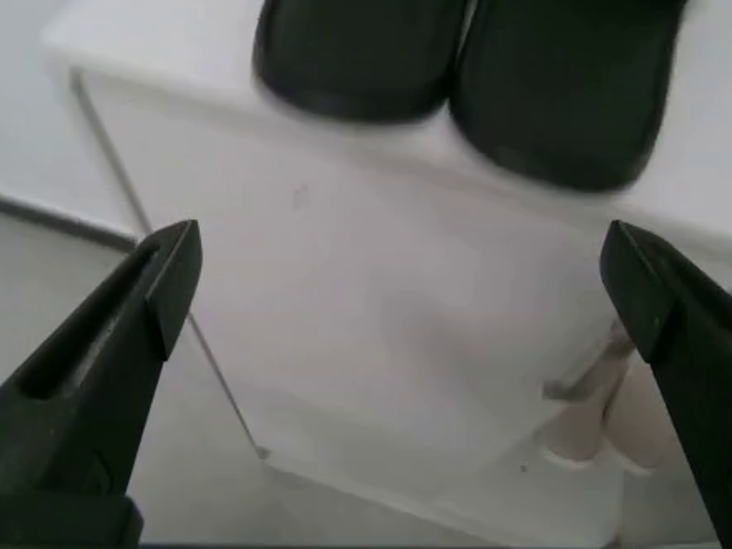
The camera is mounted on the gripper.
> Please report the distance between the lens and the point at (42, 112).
76.9 cm
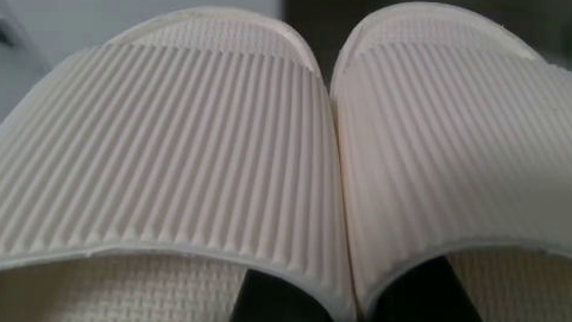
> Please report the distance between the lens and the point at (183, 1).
29.5 cm
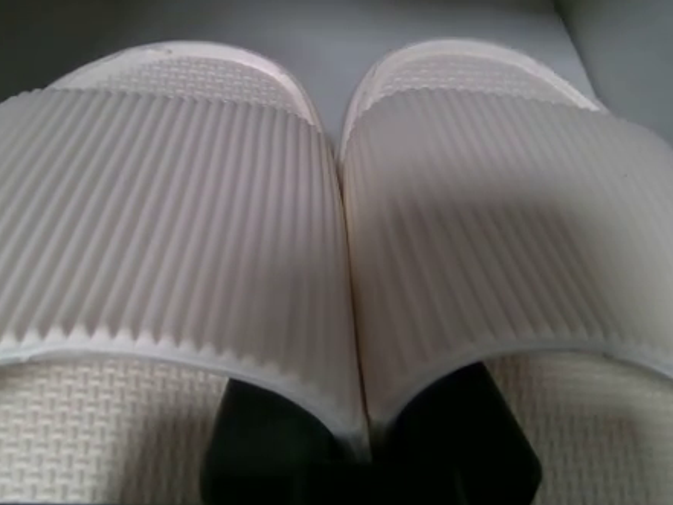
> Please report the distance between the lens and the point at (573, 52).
24.7 cm
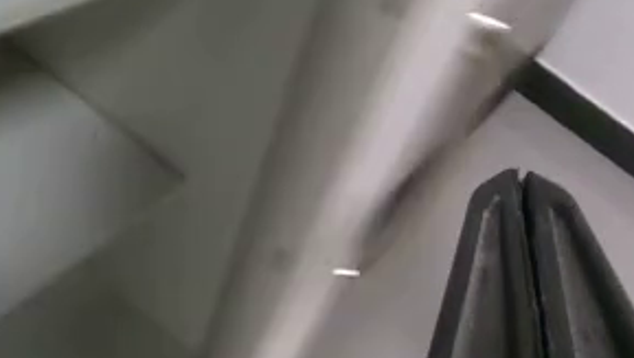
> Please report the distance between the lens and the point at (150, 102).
52.7 cm
